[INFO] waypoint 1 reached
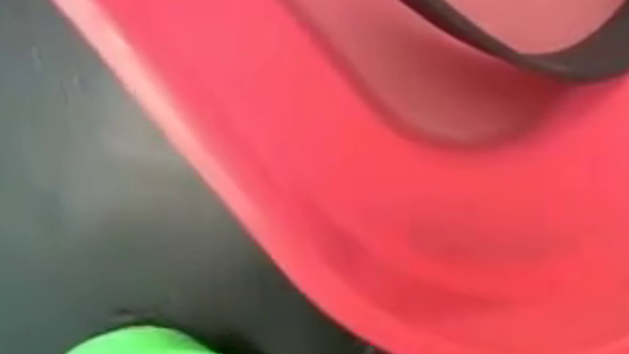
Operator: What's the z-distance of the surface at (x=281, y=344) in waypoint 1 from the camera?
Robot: 4.5 in
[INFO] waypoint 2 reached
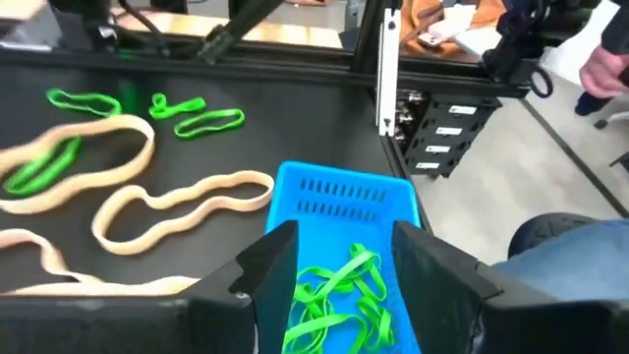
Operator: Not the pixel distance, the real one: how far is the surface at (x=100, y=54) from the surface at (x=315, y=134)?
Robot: 11.1 in
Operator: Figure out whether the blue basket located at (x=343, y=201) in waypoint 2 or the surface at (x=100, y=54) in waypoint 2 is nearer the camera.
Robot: the blue basket located at (x=343, y=201) in waypoint 2
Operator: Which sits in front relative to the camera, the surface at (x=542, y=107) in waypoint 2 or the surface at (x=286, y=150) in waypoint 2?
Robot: the surface at (x=286, y=150) in waypoint 2
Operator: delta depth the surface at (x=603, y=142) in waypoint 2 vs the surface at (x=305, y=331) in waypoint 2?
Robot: 66.8 in
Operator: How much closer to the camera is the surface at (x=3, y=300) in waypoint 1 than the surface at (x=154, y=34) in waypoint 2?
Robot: 11.5 in
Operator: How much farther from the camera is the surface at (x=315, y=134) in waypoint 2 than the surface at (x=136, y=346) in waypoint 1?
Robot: 10.4 in
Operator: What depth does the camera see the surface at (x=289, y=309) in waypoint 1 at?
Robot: 4.5 in
